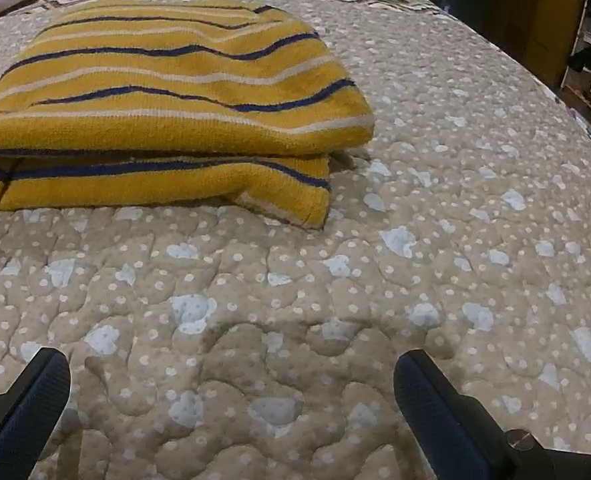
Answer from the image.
(1) Compute the depth of the spot at pixel <370, 75> in camera coordinates. Answer in a sentence.
Solution: The estimated depth of the spot at pixel <370, 75> from the camera is 33.1 cm.
(2) Figure out whether the quilted bed cover at pixel <240, 310> or the spot at pixel <165, 196> is nearer the camera. Answer in a sentence. Write absent for anything that's not in the picture.
Solution: Checking the spot at pixel <165, 196> against the quilted bed cover at pixel <240, 310>, the one with less depth is the quilted bed cover at pixel <240, 310>.
(3) Find the depth of the spot at pixel <139, 254>. Answer in a sentence.
Solution: The camera is separated from the spot at pixel <139, 254> by 15.9 cm.
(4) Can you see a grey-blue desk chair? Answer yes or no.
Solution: No.
